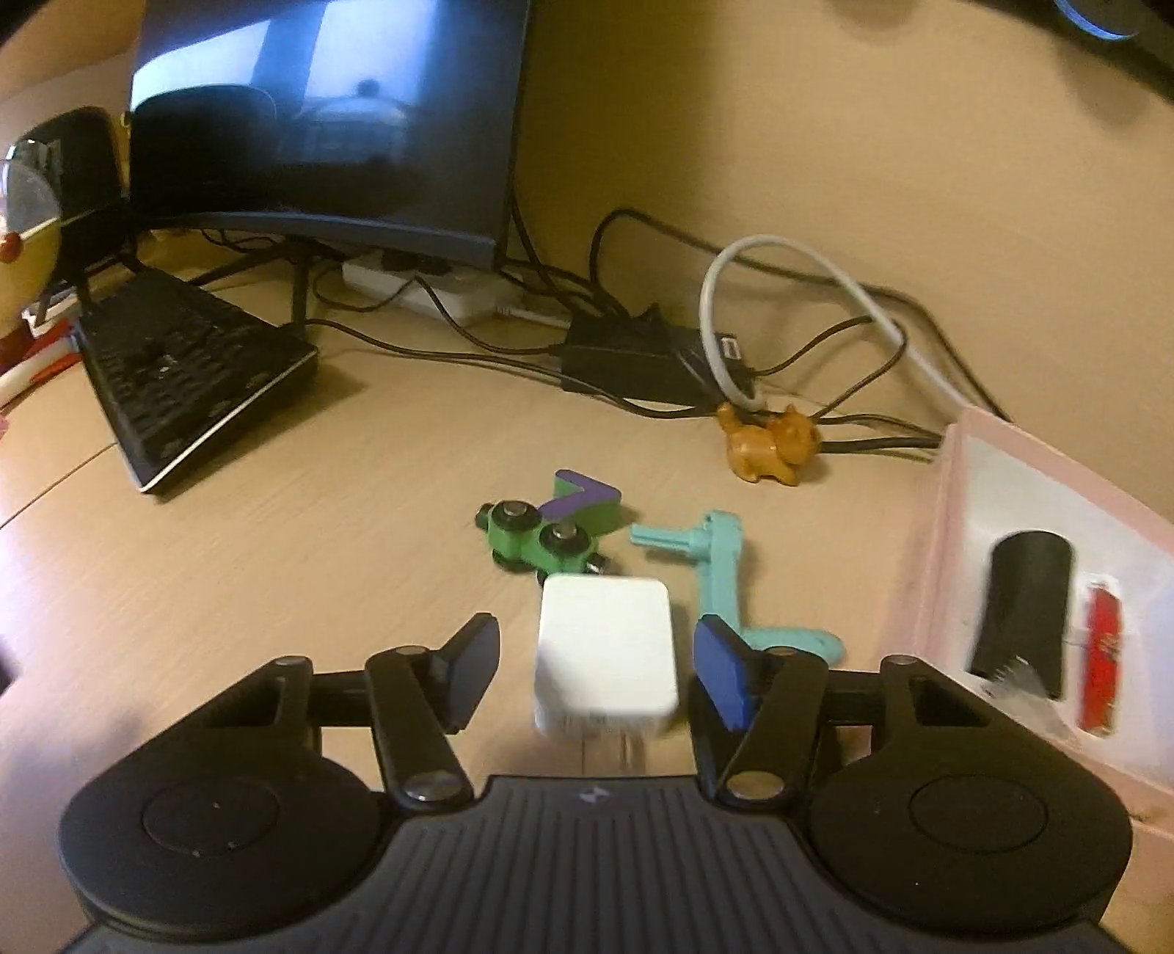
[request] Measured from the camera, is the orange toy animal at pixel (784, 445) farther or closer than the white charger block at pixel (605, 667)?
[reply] farther
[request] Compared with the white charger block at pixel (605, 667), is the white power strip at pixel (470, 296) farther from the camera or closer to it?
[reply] farther
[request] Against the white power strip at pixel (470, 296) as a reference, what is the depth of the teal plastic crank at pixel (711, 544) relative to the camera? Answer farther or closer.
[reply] closer
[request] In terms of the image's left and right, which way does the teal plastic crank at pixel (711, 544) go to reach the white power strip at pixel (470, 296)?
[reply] left
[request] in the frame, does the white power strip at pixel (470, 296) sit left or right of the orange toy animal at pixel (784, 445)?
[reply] left
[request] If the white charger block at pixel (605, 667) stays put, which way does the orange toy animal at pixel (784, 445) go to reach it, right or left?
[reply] left
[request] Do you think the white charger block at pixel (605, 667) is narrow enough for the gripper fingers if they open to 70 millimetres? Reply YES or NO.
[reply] YES
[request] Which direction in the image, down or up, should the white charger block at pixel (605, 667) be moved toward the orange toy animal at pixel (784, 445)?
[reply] up
